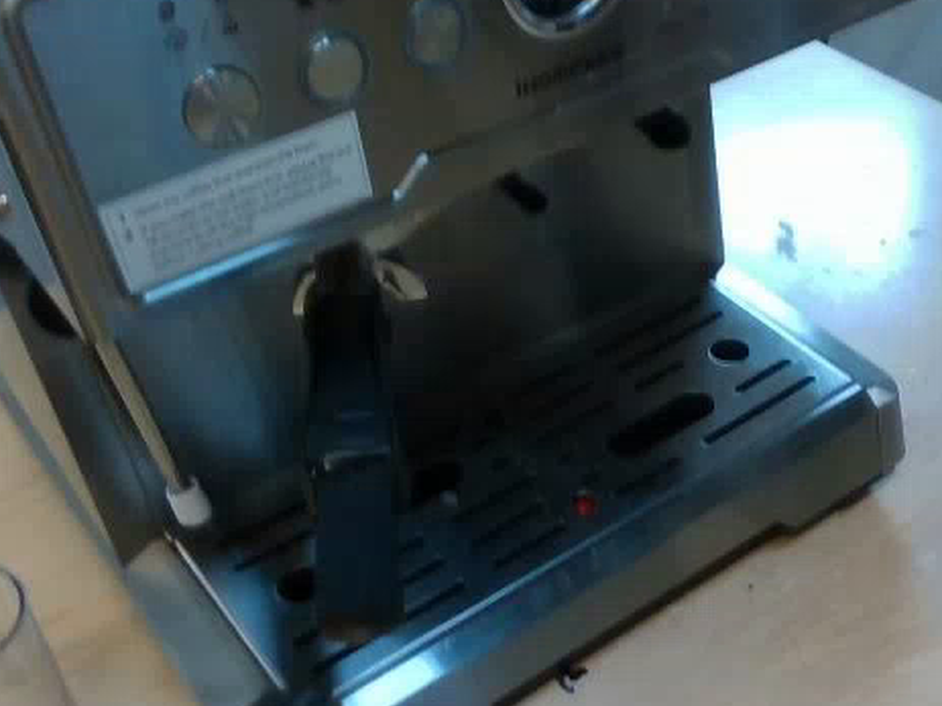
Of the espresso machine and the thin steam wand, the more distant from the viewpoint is the thin steam wand.
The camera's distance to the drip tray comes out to 54 cm.
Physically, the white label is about 7 cm in length.
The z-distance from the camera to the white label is 31 cm.
